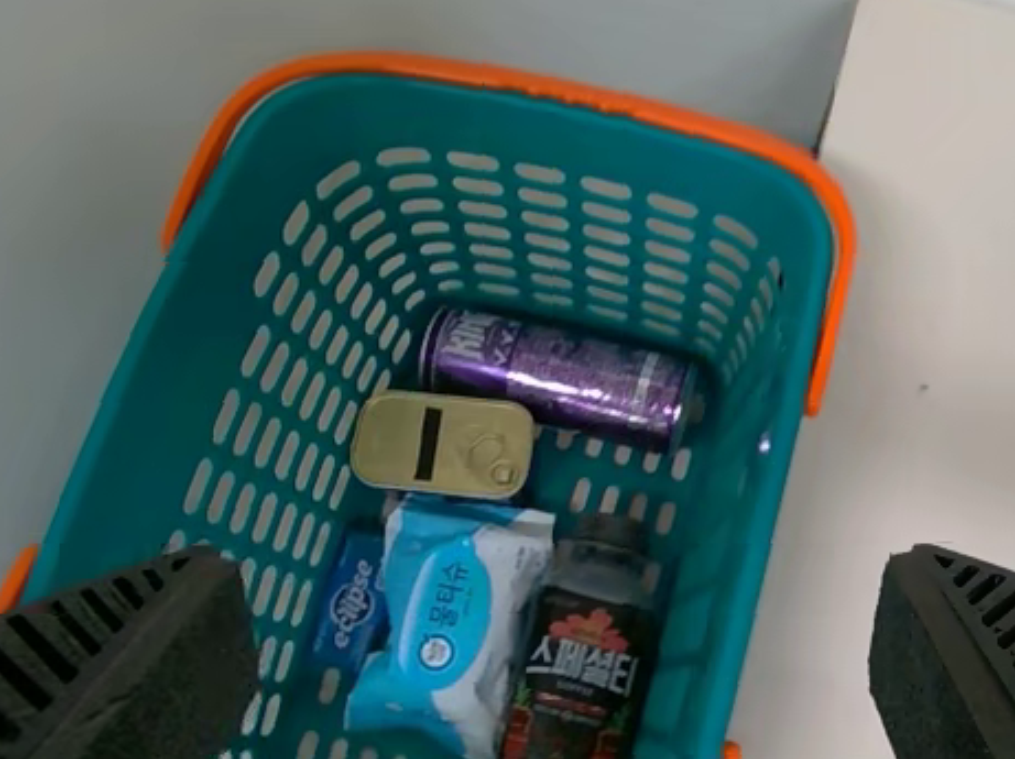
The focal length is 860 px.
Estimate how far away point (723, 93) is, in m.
0.552
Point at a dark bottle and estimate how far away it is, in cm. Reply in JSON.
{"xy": [591, 641], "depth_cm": 43.4}
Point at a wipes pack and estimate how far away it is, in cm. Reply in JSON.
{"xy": [463, 564], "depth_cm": 46.4}
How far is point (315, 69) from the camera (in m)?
0.377
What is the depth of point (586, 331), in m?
0.547
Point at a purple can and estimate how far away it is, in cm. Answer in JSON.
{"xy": [582, 381], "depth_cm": 48.3}
